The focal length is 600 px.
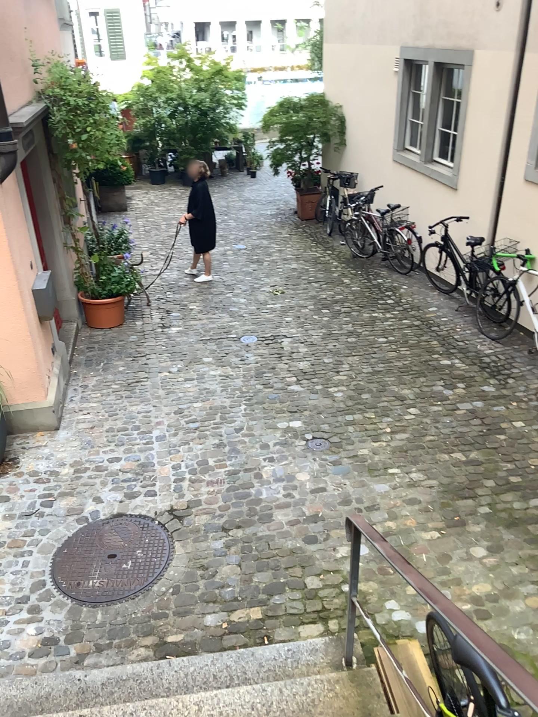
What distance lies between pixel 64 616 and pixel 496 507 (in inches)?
105

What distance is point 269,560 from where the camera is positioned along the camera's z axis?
3.53m

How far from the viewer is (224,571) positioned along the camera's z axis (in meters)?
3.46

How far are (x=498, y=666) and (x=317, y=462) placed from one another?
10.4ft

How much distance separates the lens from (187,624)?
10.3ft

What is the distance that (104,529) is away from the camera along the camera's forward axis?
3820 mm

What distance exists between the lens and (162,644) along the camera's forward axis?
3.01 m

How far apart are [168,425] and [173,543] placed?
134cm

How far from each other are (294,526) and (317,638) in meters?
0.88

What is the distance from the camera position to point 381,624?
2.59m

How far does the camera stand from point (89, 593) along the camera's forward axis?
3.36 meters

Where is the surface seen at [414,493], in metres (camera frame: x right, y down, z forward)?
(0.99, 0.96, 4.02)

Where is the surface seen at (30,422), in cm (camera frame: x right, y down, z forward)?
(-188, 57, 473)

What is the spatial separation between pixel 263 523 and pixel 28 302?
2.41m

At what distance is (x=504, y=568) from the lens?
338 cm

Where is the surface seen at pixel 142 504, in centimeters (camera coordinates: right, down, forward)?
(-84, 104, 402)

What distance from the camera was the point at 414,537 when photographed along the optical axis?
143 inches

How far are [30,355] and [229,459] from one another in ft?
5.66
